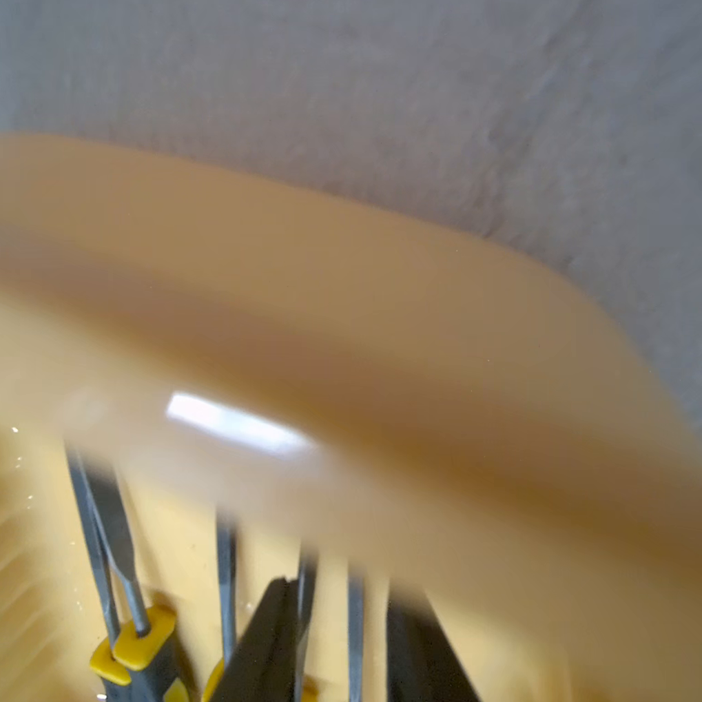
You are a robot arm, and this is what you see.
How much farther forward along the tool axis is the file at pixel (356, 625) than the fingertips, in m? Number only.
0.013
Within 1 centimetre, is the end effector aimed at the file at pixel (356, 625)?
No
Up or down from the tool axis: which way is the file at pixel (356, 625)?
down
